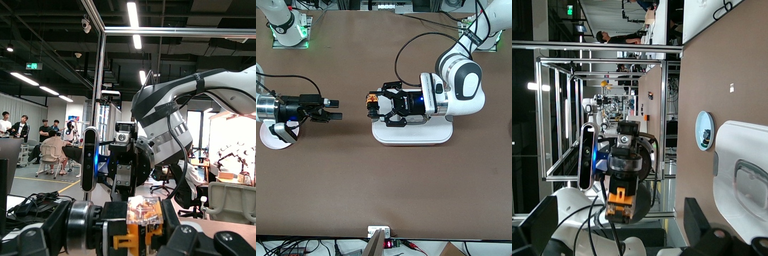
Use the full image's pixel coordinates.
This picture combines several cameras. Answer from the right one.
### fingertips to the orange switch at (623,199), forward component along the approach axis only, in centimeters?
10.7

